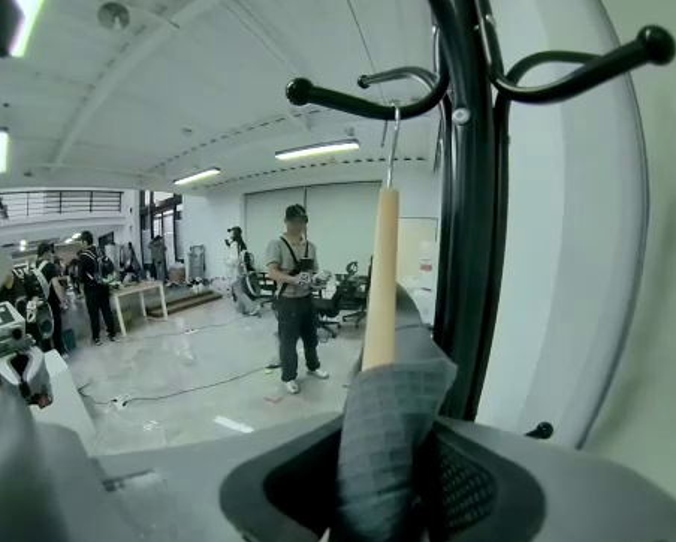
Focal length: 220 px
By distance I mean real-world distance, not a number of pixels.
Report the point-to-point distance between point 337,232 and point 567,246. 4.21 metres
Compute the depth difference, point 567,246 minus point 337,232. -4.13 metres
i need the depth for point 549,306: 0.30 metres
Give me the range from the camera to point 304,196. 4.59 metres
